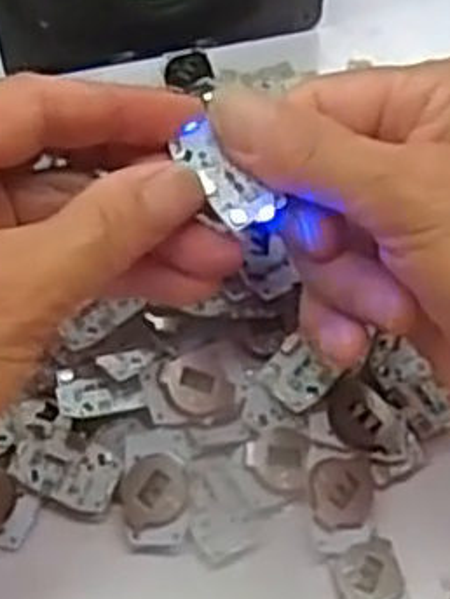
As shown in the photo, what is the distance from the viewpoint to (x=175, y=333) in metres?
0.316

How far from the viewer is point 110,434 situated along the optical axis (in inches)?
12.31

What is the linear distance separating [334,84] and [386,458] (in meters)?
0.107

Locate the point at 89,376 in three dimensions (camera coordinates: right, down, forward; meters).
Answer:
(-0.039, 0.022, 0.315)

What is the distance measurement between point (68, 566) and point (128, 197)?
0.110 metres

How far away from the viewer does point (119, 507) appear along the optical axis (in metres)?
0.304

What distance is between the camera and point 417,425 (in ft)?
1.042

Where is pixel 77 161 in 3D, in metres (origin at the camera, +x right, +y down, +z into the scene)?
(-0.038, -0.036, 0.276)

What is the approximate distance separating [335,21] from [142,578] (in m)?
0.221

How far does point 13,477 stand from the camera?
309mm

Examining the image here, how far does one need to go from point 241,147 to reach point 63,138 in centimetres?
4.3

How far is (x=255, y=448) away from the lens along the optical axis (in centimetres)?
30.5

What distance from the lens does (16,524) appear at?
12.02 inches

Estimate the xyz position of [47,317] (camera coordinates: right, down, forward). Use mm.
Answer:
(-38, 4, 236)

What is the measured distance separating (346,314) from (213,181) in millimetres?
46

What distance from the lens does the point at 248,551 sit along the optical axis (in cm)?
30.2

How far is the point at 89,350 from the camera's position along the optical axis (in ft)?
1.032

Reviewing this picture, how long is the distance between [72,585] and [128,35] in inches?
7.56
